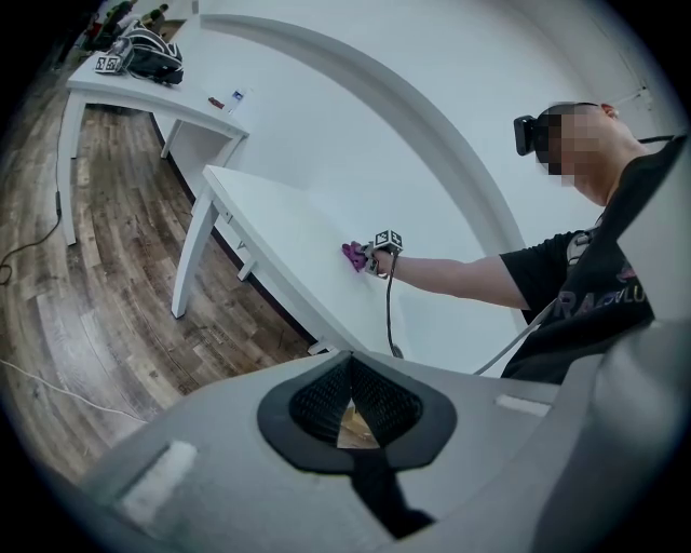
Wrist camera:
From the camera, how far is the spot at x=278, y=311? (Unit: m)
1.092m
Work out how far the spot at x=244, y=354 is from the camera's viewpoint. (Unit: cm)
73.8cm
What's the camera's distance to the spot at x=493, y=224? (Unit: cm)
67.9cm
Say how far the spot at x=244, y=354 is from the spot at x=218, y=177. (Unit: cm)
84.4cm
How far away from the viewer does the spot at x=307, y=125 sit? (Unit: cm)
69.0cm
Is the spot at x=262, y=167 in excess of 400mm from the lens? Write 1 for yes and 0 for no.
1
